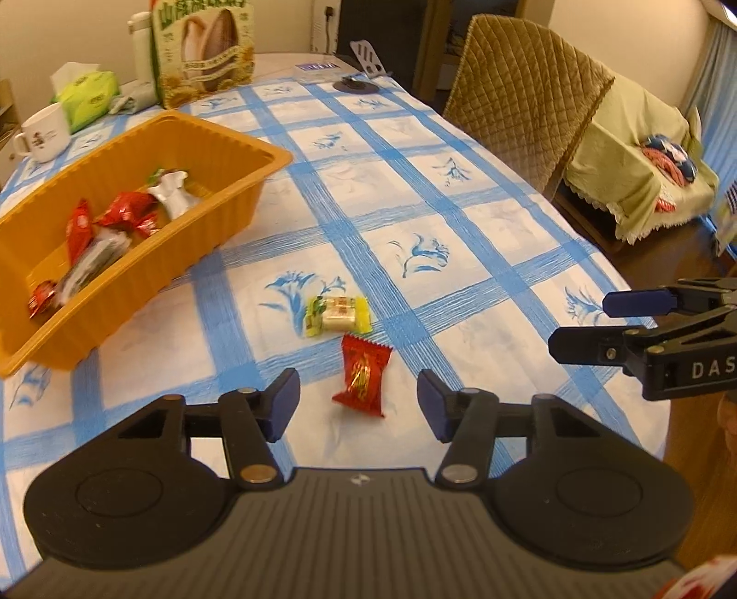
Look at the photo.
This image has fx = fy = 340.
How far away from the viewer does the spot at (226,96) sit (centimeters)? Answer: 50.2cm.
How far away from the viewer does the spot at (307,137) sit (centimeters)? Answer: 41.0cm.
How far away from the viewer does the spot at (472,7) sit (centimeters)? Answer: 284.4cm.
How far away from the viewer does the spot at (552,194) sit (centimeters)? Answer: 81.5cm.
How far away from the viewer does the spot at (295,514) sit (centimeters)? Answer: 4.9cm.
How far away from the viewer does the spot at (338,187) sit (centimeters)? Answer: 34.3cm.
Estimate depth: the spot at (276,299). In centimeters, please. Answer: 24.8cm.
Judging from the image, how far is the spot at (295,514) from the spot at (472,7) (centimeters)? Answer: 459.6cm.
